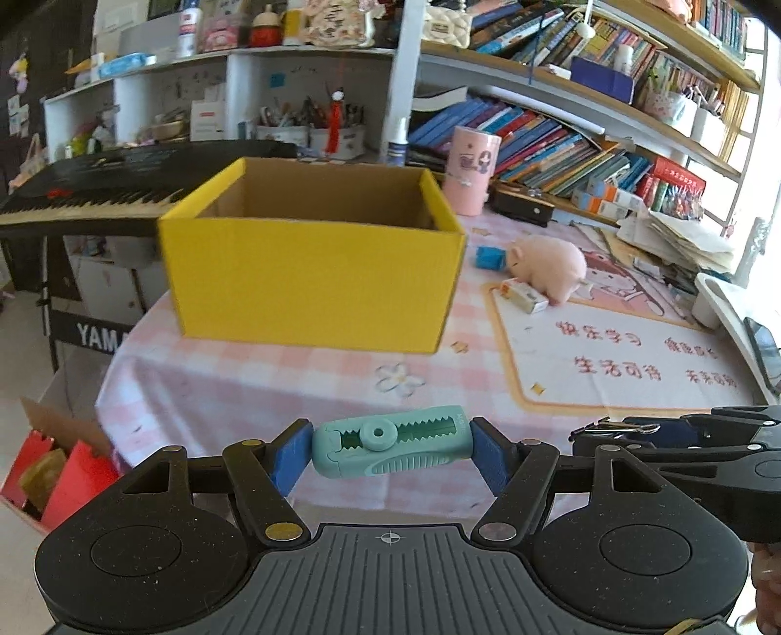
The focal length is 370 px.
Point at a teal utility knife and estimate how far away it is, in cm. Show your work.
Location: (391, 447)
Edge pixels: (312, 453), (471, 433)
Apparent size = sqrt((471 - 312)**2 + (453 - 433)**2) = 160 px
Physical size ~ 5.9 cm
Depth = focal length * physical size / apparent size = 370 * 5.9 / 160 = 13.6 cm
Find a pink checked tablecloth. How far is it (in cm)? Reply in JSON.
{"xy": [274, 376], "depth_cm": 28.1}
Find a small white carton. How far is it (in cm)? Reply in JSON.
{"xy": [525, 294], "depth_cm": 41.1}
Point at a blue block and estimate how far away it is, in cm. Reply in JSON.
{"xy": [488, 258], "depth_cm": 46.8}
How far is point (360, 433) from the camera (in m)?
0.128
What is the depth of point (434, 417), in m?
0.132
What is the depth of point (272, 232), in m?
0.241
